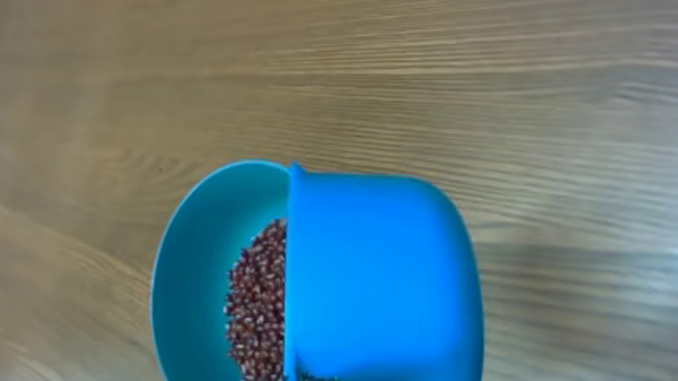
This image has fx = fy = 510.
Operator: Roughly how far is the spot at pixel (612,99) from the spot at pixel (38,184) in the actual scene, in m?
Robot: ~0.691 m
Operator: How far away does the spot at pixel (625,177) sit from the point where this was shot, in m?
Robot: That's 0.294 m.
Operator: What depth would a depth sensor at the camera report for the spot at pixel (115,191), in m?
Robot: 0.573 m.
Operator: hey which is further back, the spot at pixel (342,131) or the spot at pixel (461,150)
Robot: The spot at pixel (342,131), I'd say.
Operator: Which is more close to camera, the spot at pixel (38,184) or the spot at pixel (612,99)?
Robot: The spot at pixel (612,99) is closer to the camera.
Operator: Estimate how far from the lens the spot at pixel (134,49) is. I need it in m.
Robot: 0.603 m or so.
